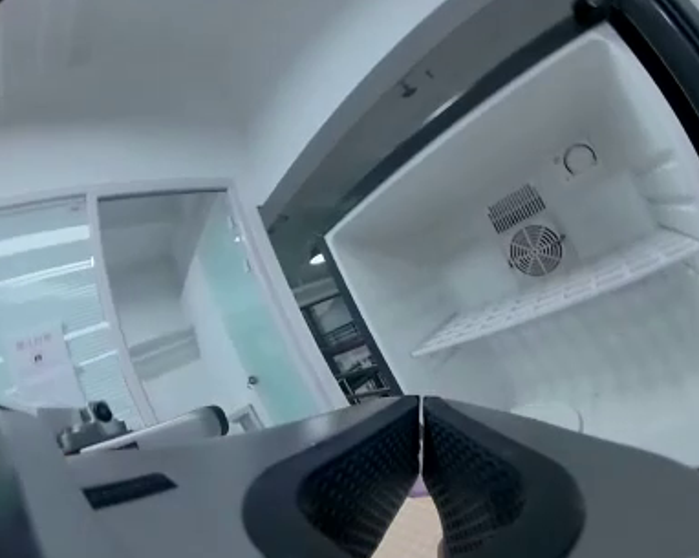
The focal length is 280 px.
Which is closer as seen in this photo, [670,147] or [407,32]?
[670,147]

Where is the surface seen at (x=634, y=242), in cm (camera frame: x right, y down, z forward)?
(37.3, -4.8, 24.3)

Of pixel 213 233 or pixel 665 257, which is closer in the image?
pixel 665 257

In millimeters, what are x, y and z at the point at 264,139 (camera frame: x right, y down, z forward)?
(-656, -995, 1935)

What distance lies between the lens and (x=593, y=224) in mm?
284

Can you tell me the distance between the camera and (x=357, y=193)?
0.307 meters

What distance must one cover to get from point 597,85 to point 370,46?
1.398 metres

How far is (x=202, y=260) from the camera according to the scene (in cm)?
210.8

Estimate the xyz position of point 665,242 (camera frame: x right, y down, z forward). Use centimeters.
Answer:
(31.8, -3.6, 16.6)

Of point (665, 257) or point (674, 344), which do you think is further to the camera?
point (674, 344)

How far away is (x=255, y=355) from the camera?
226.2cm

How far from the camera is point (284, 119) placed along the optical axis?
1.737 metres

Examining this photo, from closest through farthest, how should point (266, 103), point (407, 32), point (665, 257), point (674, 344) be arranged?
point (665, 257) → point (674, 344) → point (407, 32) → point (266, 103)

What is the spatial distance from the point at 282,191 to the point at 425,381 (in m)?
1.895

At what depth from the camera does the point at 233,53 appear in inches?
76.60

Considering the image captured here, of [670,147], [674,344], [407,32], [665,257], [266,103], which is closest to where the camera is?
[670,147]

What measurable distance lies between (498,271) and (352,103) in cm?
134.7

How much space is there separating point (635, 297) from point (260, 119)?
7.698 feet

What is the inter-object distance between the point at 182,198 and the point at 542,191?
221.9 cm

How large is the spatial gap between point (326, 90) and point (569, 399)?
5.676 feet

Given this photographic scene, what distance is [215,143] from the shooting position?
6.677 feet

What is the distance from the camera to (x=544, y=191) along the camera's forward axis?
0.327 m

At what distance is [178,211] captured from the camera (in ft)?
6.228
